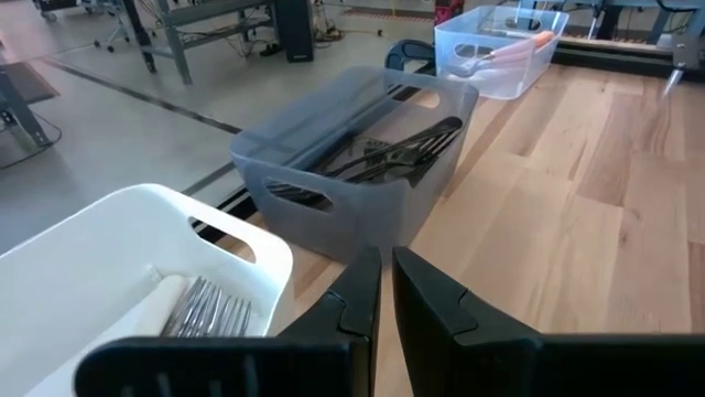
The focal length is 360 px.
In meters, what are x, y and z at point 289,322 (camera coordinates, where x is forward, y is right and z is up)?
(0.178, -0.033, -0.060)

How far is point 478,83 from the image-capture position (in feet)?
1.65

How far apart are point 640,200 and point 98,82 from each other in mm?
4217

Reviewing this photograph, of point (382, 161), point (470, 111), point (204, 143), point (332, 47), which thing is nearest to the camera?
point (470, 111)

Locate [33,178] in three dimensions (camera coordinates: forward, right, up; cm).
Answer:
(206.1, -187.6, 13.8)

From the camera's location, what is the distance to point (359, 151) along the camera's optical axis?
0.39m

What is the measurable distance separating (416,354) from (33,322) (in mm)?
226

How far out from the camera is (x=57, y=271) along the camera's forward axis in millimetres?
198

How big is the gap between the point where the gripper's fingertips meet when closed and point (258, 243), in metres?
0.10

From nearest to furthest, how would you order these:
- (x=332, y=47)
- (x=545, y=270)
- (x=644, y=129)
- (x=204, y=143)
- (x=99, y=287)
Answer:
(x=99, y=287)
(x=545, y=270)
(x=644, y=129)
(x=204, y=143)
(x=332, y=47)

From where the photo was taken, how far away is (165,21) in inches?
118.08

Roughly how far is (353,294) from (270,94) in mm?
3062

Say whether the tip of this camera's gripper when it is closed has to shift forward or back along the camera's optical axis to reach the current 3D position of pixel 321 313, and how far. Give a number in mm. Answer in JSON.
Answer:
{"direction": "back", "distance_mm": 45}

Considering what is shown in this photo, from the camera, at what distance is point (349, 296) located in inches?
2.82

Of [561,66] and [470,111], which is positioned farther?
[561,66]

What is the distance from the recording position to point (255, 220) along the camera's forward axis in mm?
314

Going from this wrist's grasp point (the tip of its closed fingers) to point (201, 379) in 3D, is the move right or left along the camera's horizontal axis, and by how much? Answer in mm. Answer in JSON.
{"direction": "left", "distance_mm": 25}

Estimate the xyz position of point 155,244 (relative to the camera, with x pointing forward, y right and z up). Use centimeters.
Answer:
(24.2, -13.6, -2.9)

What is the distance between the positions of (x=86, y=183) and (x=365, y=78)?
221.8 centimetres

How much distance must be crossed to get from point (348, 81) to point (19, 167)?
8.969 feet

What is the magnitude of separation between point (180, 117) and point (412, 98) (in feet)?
8.91

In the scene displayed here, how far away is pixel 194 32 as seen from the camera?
3535 mm

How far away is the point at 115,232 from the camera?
22.1cm

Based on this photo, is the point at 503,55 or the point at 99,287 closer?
the point at 99,287

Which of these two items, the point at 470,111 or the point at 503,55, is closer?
the point at 470,111

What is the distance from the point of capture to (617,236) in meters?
0.28

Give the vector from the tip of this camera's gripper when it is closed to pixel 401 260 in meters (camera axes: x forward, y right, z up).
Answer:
(-0.017, 0.002, 0.004)
